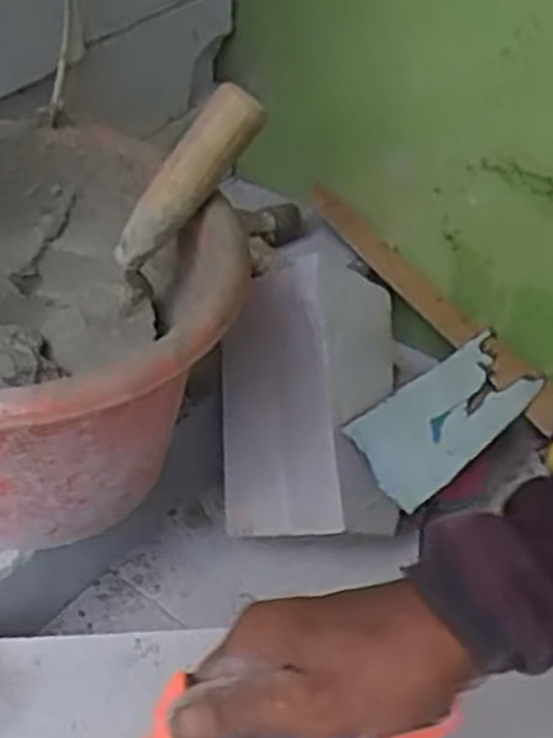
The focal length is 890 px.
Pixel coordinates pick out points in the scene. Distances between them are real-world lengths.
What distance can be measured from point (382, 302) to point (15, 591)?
1.193 ft

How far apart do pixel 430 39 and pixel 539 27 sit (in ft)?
0.294

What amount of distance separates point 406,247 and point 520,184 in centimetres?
12.5

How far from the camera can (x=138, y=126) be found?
828mm

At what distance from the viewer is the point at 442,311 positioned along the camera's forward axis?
2.831 feet

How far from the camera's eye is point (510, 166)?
78.9cm

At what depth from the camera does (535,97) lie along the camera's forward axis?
2.453 ft

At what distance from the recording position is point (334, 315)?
66.5cm

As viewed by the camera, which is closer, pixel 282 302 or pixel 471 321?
pixel 282 302

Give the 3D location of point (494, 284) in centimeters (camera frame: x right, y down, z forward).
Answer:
(19.5, -7.5, 83.7)

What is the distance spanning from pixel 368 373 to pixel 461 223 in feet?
0.720

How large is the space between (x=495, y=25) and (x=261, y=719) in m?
0.597

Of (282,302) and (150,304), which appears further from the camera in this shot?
(282,302)

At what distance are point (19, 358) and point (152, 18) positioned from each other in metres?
0.345

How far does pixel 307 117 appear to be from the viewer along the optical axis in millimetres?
834

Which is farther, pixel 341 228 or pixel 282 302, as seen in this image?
pixel 341 228

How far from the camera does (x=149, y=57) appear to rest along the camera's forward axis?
2.609 feet

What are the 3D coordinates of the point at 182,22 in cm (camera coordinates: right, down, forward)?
(-8.5, -30.5, 80.8)

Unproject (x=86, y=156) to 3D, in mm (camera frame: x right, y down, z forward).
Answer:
(-130, -145, 615)

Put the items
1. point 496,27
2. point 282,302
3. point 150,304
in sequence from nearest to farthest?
point 150,304
point 282,302
point 496,27

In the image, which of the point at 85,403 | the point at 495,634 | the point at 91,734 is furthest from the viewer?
the point at 91,734

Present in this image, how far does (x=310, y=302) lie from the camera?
2.153 feet

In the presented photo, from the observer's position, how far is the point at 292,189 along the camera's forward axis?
86.6 centimetres
